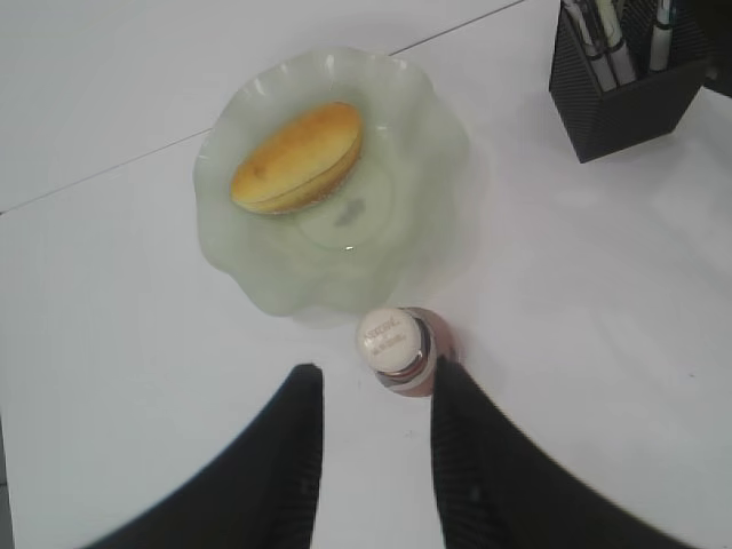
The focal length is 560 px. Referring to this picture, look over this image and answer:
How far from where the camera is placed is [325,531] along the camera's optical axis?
42.1 cm

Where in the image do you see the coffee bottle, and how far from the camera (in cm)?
(397, 347), 27.5 cm

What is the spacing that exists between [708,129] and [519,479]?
438mm

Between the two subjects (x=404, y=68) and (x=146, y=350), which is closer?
(x=404, y=68)

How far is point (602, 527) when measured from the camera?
0.065 meters

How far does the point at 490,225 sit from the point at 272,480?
1.281ft

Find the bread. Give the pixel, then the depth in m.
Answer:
(299, 156), 0.428 m

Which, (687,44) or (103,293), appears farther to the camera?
(103,293)

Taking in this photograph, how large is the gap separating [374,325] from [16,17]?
59.8cm

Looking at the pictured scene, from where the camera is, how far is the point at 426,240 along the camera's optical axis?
452 millimetres

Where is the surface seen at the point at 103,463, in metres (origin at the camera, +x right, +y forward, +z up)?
(-0.222, 0.477, -0.176)

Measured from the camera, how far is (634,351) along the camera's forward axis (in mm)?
401

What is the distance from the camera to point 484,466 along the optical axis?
0.263 ft

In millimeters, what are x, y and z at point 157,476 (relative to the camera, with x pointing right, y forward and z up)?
(-171, 463, -181)

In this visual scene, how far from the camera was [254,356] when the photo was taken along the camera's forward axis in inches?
18.39

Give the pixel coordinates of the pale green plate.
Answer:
(253, 257)

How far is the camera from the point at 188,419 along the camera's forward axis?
46.8cm

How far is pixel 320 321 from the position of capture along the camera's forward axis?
0.460 m

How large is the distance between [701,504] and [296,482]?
385 millimetres

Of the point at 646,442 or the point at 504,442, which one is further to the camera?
the point at 646,442
